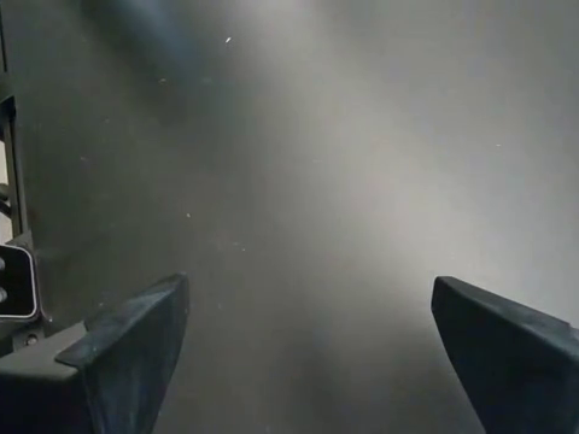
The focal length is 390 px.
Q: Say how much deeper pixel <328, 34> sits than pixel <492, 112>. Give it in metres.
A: Around 0.037 m.
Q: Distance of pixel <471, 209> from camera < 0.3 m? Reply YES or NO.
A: YES.
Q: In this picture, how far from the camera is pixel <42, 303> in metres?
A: Around 0.218 m.
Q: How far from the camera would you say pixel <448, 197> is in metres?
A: Around 0.178 m.
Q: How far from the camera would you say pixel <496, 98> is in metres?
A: Around 0.186 m.
